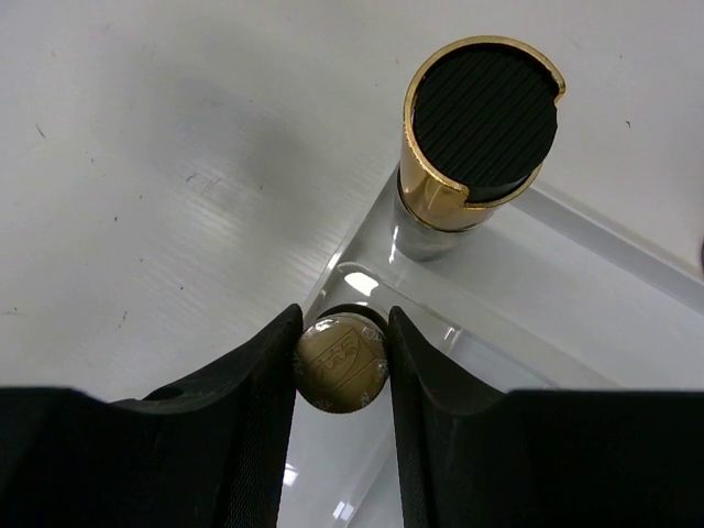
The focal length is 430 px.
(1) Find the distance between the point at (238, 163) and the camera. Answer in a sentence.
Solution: In camera coordinates, the point at (238, 163) has a depth of 29.2 cm.
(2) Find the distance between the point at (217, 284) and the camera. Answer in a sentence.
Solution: In camera coordinates, the point at (217, 284) has a depth of 28.4 cm.
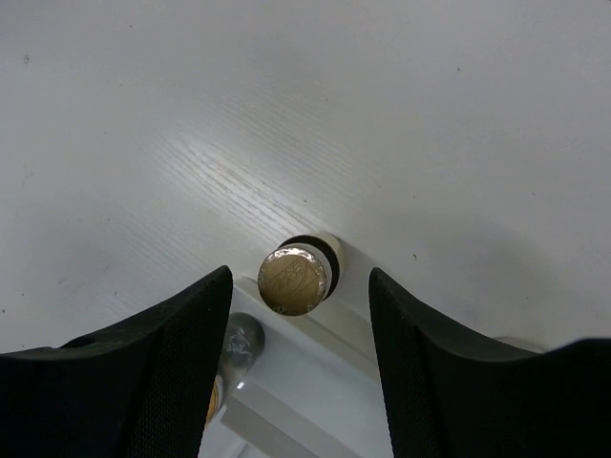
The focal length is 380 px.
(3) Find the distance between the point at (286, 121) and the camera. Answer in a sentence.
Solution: In camera coordinates, the point at (286, 121) has a depth of 30.1 cm.
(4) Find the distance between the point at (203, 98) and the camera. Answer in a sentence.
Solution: In camera coordinates, the point at (203, 98) has a depth of 30.8 cm.
